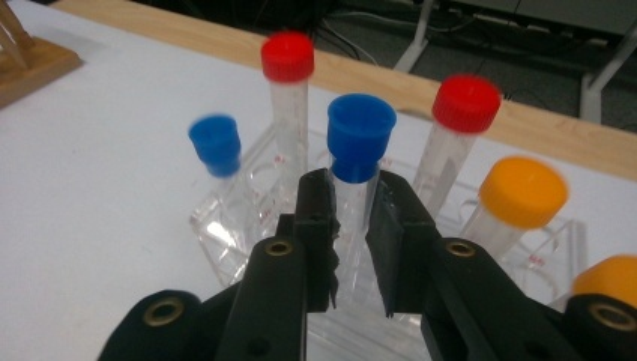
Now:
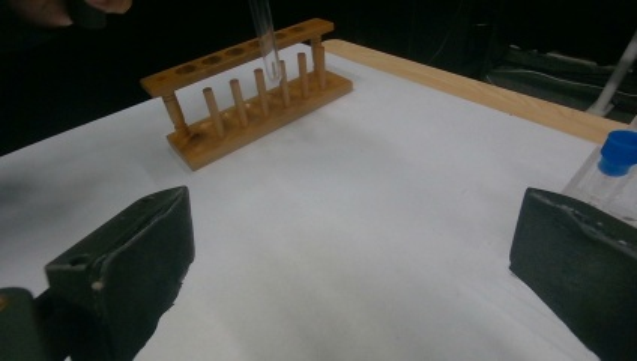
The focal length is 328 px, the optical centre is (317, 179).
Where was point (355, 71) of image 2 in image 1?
[95, 36]
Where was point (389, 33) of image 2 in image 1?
out of view
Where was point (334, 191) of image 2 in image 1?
[15, 222]
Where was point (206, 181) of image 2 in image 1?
out of view
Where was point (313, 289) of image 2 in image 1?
out of view
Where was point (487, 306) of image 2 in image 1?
hidden
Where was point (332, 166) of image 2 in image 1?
[24, 182]
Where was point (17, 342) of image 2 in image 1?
on the gripper
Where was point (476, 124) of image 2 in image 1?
[229, 90]
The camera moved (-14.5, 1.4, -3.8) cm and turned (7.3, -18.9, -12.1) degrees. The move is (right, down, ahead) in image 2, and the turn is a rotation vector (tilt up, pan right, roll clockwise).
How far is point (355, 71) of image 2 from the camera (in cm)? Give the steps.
Same point in image 1: (95, 36)
Lens distortion: small
With the camera's turn undone = (95, 36) rotated by (-7.3, 18.9, 12.1) degrees = (257, 73)
Disparity in x = 257 - 355 = -98 px
Pixels from centre = 257 - 317 = -60 px
Depth = (focal length · move right - pixels from centre · move ahead) / disparity = (328 · (-14.5) - (-60) · (-3.8)) / (-98) = (-4756 - 228) / (-98) = -4984 / (-98) = 50.9 cm
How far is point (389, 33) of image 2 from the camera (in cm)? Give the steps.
Same point in image 1: out of view, so can't triangulate
Depth ≈ 148.9 cm
